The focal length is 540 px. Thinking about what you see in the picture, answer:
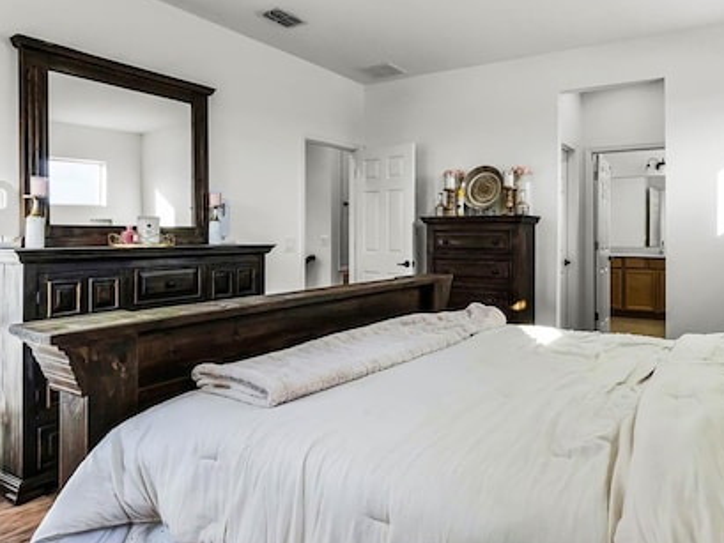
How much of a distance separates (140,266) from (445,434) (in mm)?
2531

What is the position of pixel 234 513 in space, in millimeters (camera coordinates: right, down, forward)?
(-293, 575, 1391)

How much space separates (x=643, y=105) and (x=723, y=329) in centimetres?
241

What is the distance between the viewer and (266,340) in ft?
7.07

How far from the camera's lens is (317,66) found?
509 cm

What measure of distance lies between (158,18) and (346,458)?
3.63 metres

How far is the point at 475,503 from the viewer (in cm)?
107

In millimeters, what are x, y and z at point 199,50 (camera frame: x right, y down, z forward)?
(-1195, -1662, 4107)

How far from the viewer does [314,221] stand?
6614 millimetres

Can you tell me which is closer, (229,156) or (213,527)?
(213,527)

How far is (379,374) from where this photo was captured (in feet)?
6.19

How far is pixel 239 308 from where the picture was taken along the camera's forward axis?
6.54ft

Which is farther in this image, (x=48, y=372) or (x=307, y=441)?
(x=48, y=372)

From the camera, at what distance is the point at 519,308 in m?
4.53

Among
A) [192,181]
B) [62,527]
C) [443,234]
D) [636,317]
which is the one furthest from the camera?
[636,317]

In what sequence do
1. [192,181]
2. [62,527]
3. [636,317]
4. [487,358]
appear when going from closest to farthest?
[62,527], [487,358], [192,181], [636,317]

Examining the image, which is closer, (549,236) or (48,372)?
(48,372)

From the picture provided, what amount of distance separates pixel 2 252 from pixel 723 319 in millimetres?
4574

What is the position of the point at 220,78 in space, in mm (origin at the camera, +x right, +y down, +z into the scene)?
(-1085, -1516, 4288)

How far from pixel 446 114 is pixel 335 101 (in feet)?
3.69

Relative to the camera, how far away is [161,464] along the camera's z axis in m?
1.52

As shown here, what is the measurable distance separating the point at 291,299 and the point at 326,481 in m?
1.02

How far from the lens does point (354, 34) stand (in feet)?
13.8
